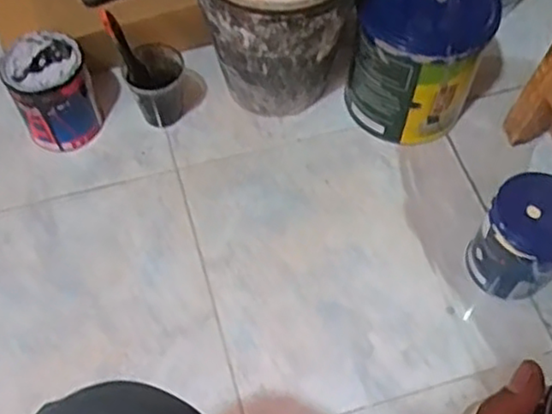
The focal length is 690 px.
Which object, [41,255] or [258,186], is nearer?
[41,255]

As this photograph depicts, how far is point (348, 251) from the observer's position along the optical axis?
0.89 meters

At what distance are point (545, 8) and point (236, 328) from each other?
728mm

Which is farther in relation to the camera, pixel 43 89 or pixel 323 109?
pixel 323 109

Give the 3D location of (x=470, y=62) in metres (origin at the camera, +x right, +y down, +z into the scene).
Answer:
(0.245, -0.182, 0.869)

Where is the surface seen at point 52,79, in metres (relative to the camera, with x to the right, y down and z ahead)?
(-0.278, -0.158, 0.859)

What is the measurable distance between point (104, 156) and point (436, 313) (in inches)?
19.35

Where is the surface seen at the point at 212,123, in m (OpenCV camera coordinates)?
(-0.090, -0.119, 0.982)

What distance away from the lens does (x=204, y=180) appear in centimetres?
94.6

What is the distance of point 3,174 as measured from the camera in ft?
3.06

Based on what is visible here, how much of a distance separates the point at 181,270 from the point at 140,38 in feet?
1.02

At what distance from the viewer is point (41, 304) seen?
812 mm

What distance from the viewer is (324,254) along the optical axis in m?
0.89

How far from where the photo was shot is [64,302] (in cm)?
82.2

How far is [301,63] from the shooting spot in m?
0.88

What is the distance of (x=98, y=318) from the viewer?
2.703 ft

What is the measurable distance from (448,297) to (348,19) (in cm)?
37.8

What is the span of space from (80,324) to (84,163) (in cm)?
23.9

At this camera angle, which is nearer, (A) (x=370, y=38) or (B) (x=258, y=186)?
(A) (x=370, y=38)

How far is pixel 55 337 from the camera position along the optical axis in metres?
0.80

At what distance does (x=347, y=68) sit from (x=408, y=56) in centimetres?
17.7
